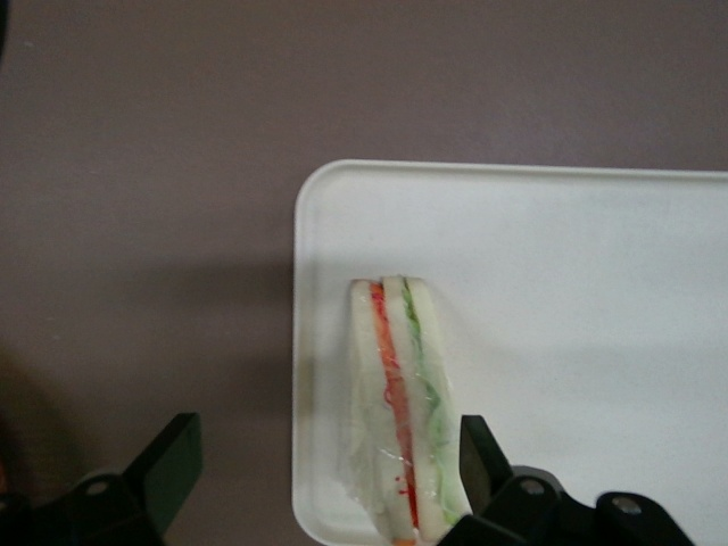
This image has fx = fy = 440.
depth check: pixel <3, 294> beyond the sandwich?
Yes.
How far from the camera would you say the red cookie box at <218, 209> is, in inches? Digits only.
Not in this picture.
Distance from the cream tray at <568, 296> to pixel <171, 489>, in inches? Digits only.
9.9
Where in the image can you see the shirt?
Not in frame.
